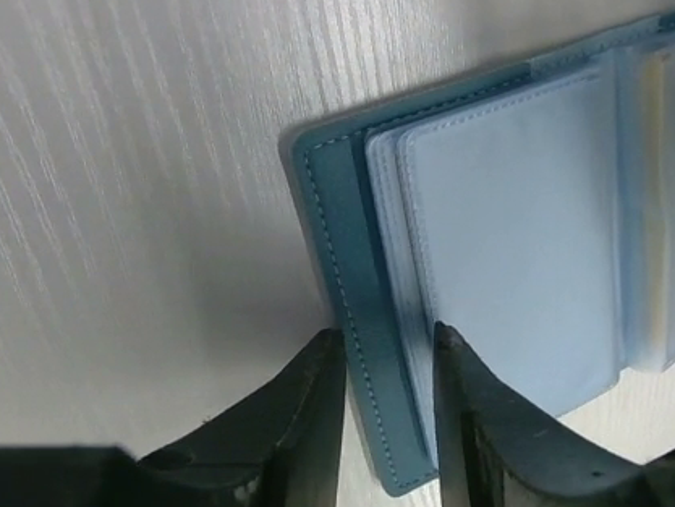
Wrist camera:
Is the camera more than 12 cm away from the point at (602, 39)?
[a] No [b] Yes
b
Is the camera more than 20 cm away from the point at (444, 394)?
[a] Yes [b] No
b
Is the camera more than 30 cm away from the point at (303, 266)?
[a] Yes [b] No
b
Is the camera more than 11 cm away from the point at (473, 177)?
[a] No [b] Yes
b
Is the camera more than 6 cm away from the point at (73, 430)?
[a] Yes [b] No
a
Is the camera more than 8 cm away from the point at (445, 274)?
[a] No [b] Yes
b
